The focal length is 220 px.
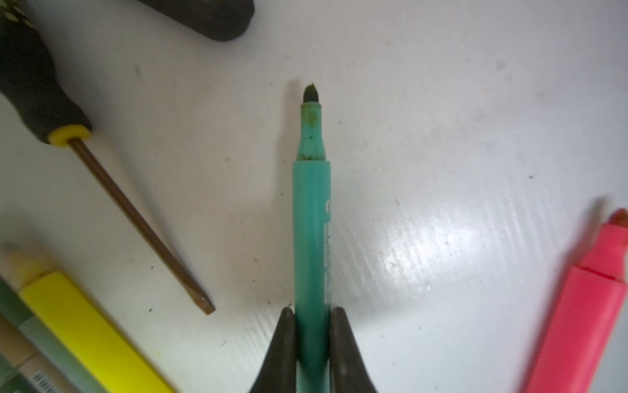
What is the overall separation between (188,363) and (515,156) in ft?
0.606

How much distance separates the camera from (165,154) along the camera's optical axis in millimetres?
102

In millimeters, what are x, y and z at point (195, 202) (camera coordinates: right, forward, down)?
(-57, 105, 3)

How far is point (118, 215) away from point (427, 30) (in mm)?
160

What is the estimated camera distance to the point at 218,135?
3.90 inches

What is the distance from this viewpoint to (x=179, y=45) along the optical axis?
9.4 cm

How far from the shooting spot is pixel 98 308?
0.392 feet

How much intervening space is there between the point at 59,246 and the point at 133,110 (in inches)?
3.20

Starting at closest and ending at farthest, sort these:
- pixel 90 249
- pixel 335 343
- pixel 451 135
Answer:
pixel 335 343 < pixel 451 135 < pixel 90 249

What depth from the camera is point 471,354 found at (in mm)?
105

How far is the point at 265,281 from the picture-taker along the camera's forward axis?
4.30 inches

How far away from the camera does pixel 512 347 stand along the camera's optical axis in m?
0.103

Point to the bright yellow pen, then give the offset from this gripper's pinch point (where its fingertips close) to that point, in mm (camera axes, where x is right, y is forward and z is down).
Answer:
(85, 323), offset (-115, 17, 9)

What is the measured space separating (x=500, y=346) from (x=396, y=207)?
8.1cm

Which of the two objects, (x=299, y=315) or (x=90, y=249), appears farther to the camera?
(x=90, y=249)

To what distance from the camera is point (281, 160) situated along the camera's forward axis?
0.323 ft

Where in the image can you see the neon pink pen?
(578, 323)

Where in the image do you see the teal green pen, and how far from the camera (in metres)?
[311, 221], 0.076 metres

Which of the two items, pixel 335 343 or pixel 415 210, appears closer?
pixel 335 343

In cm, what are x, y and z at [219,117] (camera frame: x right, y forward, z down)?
(-4.2, 9.8, -3.3)
